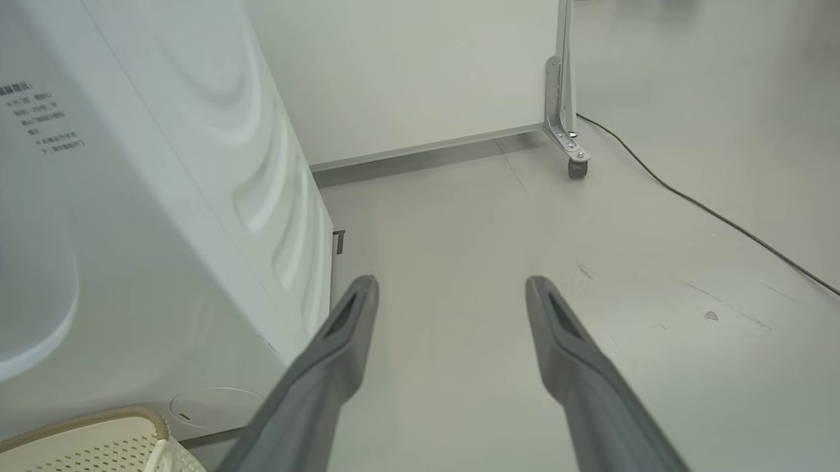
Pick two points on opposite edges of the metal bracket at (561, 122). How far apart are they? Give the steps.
True size ≈ 19.8 cm
Opposite edges: (546, 72), (572, 160)
Size in the image = √((572 − 546)² + (160 − 72)²) = 92 px
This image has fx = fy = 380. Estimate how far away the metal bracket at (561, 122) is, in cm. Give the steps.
Distance from the camera = focal length × true size / size in the image = 380 × 19.8 / 92 = 81.8 cm
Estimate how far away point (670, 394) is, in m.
0.451
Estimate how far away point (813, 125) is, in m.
0.805
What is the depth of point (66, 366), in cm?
33.2
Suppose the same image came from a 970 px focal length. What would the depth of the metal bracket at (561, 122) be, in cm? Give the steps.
Distance from the camera = focal length × true size / size in the image = 970 × 19.8 / 92 = 208.8 cm
